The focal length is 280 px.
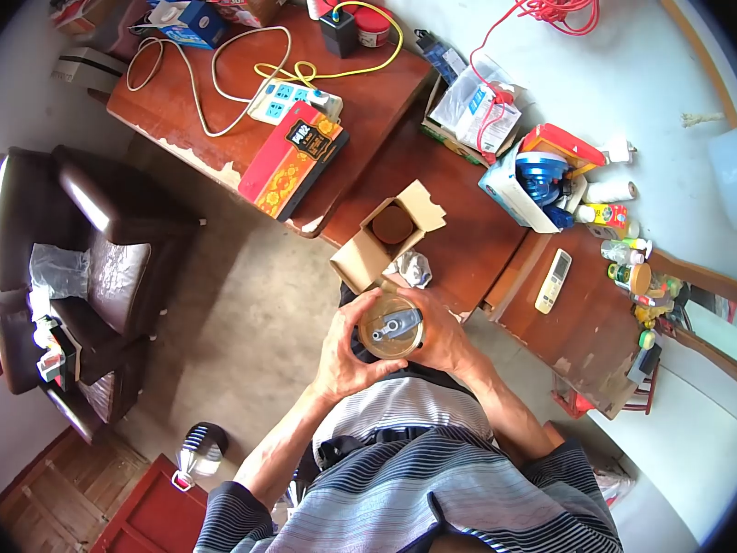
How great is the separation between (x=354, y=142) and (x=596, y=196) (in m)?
0.580

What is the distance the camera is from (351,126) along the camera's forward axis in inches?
21.32

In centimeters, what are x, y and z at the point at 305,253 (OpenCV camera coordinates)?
(-29.1, -10.8, 129.0)

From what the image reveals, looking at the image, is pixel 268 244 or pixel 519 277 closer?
pixel 519 277

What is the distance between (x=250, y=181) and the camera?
49.9cm

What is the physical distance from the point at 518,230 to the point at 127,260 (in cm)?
136.7

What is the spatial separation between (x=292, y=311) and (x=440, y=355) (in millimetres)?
1056

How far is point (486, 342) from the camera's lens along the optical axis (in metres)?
1.444

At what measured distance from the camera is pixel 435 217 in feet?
1.488

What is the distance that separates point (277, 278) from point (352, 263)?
876 mm

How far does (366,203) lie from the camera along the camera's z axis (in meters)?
0.768

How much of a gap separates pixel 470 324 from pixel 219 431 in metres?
1.621

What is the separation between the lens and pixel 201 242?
125.6 cm

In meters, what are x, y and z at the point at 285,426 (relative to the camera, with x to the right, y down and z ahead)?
(-0.118, 0.217, 0.356)

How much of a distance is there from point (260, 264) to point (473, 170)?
3.438 ft

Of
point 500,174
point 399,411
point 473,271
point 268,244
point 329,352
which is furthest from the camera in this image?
point 268,244

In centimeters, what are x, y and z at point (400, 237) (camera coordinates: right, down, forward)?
(7.5, -9.1, 65.2)

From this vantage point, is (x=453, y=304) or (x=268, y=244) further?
(x=268, y=244)

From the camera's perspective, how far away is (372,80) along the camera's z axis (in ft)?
1.674

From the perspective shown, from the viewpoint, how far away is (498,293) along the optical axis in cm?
71.7

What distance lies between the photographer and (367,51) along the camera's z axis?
0.492m

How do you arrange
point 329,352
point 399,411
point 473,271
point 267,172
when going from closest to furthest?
1. point 329,352
2. point 399,411
3. point 267,172
4. point 473,271

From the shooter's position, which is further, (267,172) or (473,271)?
(473,271)
